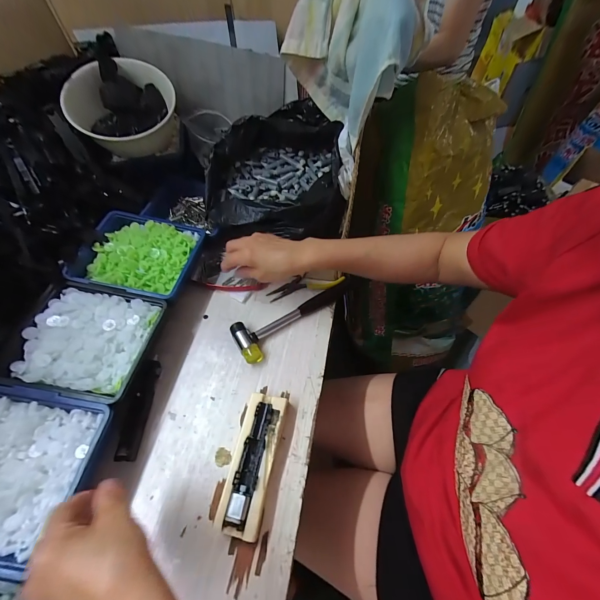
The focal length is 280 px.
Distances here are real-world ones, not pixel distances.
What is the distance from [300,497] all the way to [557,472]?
0.233 meters

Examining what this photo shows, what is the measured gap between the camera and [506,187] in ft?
3.064

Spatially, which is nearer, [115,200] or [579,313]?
[579,313]

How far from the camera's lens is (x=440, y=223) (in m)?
0.579

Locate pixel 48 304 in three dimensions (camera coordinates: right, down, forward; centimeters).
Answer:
(-34.1, 0.6, 38.2)

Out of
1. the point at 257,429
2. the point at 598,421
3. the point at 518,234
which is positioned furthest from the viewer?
the point at 257,429

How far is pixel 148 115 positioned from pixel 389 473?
0.728m

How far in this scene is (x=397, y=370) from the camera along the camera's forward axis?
3.349ft

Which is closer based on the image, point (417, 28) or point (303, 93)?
point (417, 28)

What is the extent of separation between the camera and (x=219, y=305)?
0.450 metres

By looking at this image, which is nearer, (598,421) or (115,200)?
(598,421)

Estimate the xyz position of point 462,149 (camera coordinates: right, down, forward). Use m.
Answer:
(0.274, -0.253, 0.474)

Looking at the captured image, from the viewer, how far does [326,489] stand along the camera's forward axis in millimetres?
462

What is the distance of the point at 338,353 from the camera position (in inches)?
38.79

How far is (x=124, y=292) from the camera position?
39.8cm

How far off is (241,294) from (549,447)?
39.2cm

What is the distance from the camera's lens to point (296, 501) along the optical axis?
12.08 inches

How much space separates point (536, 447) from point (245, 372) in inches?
12.16

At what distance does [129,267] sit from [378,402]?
44.6 centimetres

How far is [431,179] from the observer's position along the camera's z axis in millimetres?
496

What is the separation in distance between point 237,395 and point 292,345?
99 millimetres

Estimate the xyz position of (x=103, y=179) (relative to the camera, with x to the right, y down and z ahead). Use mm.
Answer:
(-331, -204, 475)

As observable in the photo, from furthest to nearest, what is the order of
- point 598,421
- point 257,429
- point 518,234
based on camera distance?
1. point 257,429
2. point 518,234
3. point 598,421
